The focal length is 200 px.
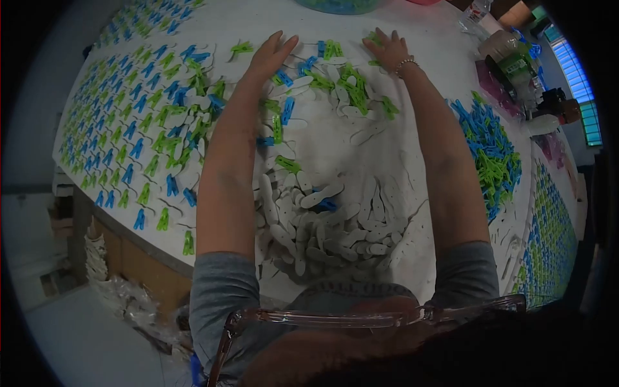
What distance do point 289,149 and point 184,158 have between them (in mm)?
227

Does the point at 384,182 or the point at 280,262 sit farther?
the point at 384,182

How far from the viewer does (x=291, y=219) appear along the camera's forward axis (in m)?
0.33

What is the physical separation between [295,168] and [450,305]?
313mm

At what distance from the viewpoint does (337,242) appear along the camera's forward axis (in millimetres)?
350

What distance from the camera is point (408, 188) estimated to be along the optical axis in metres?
0.37

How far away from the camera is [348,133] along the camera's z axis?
36.8 centimetres

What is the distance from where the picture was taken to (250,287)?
0.649 ft

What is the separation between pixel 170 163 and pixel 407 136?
0.51m

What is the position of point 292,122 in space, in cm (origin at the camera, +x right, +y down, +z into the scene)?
(-2.6, -14.9, 36.7)

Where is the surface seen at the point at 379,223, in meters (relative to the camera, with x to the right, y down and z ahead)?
(0.143, 0.047, 0.364)

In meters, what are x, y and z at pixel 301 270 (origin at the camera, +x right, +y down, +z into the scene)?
(-0.007, 0.125, 0.330)

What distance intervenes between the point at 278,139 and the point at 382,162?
8.08 inches

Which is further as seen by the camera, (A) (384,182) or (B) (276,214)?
(A) (384,182)

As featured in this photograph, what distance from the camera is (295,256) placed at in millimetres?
325

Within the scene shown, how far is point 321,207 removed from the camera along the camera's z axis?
0.36 meters

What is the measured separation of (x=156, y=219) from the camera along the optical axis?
370mm

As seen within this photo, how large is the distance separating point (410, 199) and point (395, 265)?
0.462 ft

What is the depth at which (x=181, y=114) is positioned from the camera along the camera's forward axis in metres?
0.35

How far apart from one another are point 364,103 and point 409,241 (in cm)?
30.0
